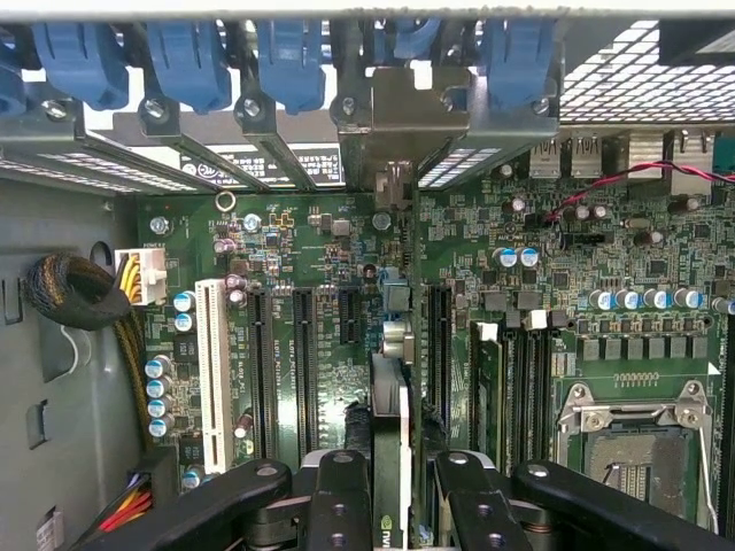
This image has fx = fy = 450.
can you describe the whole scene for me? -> it's a view down into an open metal computer case with a green circuit board full of slots, chips and small round components. a black gripper reaches in from the bottom and has an upright card between its fingers. blue plastic latches line the top, and bundles of coloured wires run along the left side.
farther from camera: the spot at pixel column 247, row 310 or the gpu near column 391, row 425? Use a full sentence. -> In terms of distance to the camera, between the spot at pixel column 247, row 310 and the gpu near column 391, row 425 the larger belongs to the spot at pixel column 247, row 310.
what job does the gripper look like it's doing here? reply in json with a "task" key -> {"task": "installing or removing an expansion card in a computer"}
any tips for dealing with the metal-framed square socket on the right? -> don't touch the contacts inside
